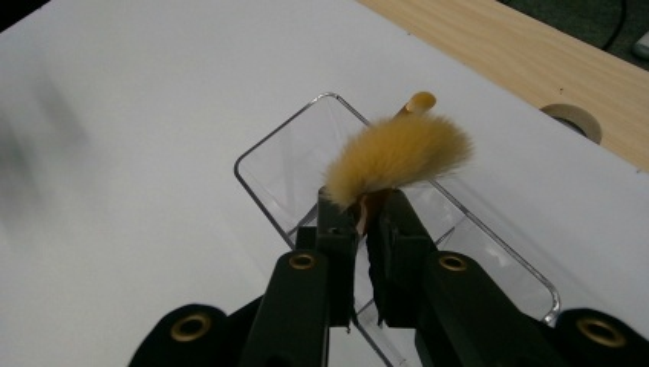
How far does the camera sit from the brush at [394, 158]?
85 mm

Looking at this photo, what's the depth of pixel [49, 97]?
361 mm

Depth reading at pixel [349, 14]?
317 mm

Can you tell how far pixel [195, 262] is from the camera?
248 mm

What's the depth to pixel [580, 214]?
211 mm

Which of pixel [554, 251] and pixel [216, 162] is at the front, depth-wise?
pixel [554, 251]

Please report the distance between the lens and pixel [345, 217].
87 mm

